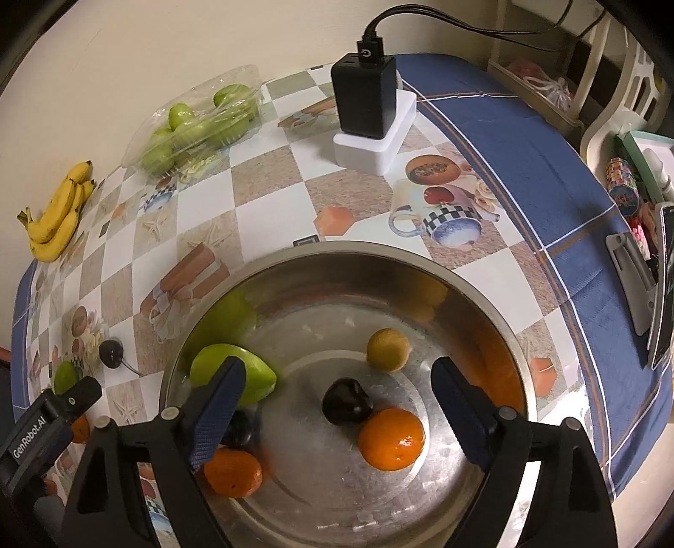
Distance from camera: which is greater, point (335,159) or point (292,444)?
1) point (335,159)
2) point (292,444)
1
Distance from camera: which is greater, point (497,257) or point (176,174)?
1) point (497,257)
2) point (176,174)
2
Distance from camera: which is greater, point (517,407) or point (353,165)?
1) point (353,165)
2) point (517,407)
1
Let me know the depth of point (254,126).
1) 19.0 inches
2) 10.2 inches
3) 35.4 inches
2
Distance from point (176,174) to point (497,257)?
1) 13.9 inches
2) 7.6 inches
1
